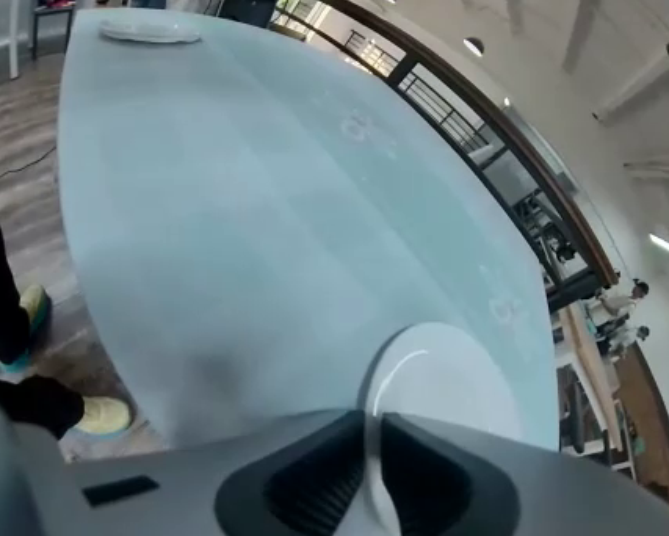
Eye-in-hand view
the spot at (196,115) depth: 17 centimeters
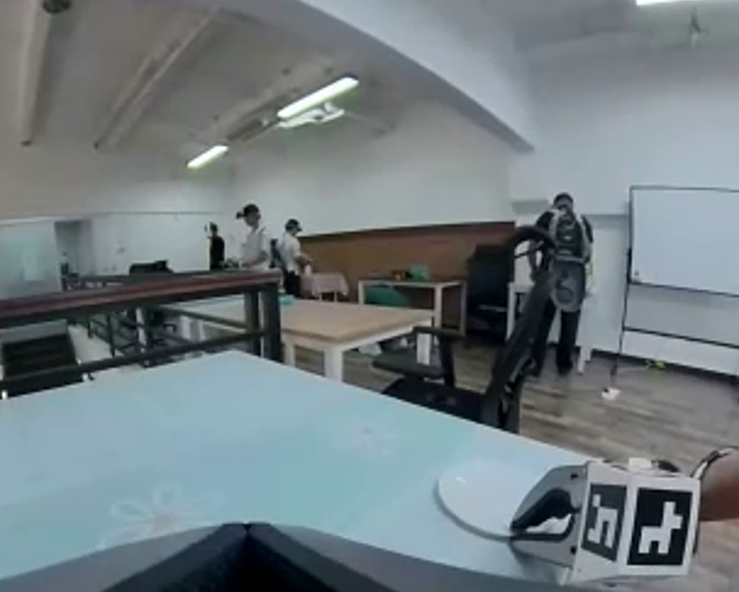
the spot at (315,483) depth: 45 centimeters
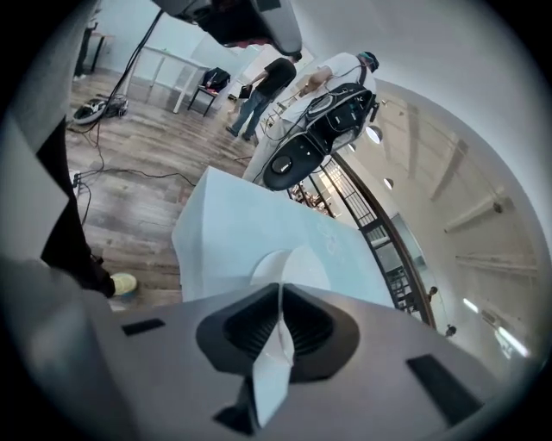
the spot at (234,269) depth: 13 centimeters
